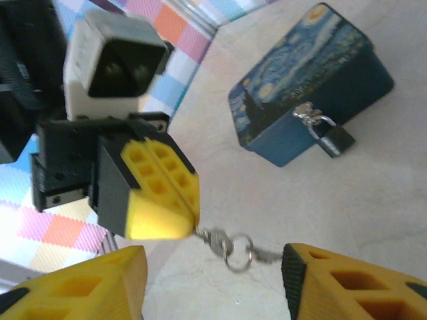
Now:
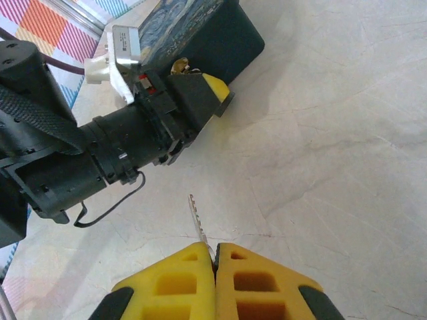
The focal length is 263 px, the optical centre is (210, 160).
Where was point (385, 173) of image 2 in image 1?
out of view
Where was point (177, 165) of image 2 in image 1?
[276, 177]
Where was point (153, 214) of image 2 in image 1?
[249, 215]
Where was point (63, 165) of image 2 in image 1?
moved
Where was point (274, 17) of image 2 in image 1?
[404, 47]
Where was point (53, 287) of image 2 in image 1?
[154, 251]
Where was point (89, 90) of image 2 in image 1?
[199, 87]
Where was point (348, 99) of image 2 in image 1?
out of view
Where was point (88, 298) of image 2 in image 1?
[183, 269]
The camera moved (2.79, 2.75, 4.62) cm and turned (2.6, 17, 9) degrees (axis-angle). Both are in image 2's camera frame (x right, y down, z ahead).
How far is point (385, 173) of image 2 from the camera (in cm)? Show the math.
Same point in image 1: out of view, so can't triangulate
Estimated depth ≈ 18.2 cm
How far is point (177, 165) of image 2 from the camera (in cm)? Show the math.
Same point in image 1: (276, 177)
Lens distortion: small
Without the rotation = (276, 177) rotated by (-2.6, -17, -9) degrees = (200, 184)
Parallax in x = 200 − 177 = 23 px
Pixels from centre = 200 − 210 = -10 px
Depth = (focal length × move right − pixels from centre × move ahead) / parallax = (263 × 2.79 − (-10) × 4.62) / 23 = (733.77 − (-46.2)) / 23 = 779.97 / 23 = 33.9 cm
